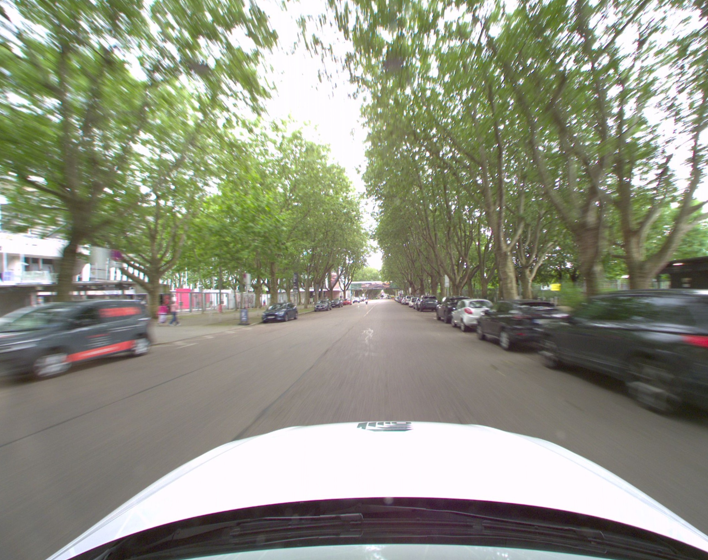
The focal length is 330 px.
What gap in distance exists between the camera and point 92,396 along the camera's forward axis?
6082mm

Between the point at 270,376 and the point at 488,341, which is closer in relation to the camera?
the point at 270,376

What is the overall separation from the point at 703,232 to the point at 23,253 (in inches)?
3852

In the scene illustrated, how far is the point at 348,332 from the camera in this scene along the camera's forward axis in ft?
48.8

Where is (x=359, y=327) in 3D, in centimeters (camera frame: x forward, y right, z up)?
(1718, 32, -246)

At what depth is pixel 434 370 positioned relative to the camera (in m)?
6.85

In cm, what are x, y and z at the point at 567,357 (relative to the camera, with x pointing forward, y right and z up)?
(602, 414, -146)

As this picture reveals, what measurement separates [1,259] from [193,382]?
275ft

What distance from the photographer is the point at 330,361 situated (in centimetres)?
808

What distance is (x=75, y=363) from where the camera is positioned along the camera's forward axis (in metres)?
8.56

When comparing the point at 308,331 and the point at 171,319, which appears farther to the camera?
the point at 171,319

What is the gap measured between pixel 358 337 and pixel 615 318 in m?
8.95

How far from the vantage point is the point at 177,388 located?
20.5 feet

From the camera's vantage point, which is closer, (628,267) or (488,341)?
(488,341)

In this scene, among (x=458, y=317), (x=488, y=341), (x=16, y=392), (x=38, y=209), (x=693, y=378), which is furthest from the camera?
(x=38, y=209)

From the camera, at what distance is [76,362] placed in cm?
852

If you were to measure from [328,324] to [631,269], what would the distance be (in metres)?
17.3

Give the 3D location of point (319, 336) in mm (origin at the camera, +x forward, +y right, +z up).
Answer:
(13664, -1356, -2294)

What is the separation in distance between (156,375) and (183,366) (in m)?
0.97

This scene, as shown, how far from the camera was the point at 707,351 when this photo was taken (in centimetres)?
342

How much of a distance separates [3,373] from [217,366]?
3883 millimetres

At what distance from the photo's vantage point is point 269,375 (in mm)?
6847

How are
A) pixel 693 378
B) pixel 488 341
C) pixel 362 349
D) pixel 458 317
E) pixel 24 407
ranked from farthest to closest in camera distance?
pixel 458 317 > pixel 488 341 > pixel 362 349 > pixel 24 407 > pixel 693 378
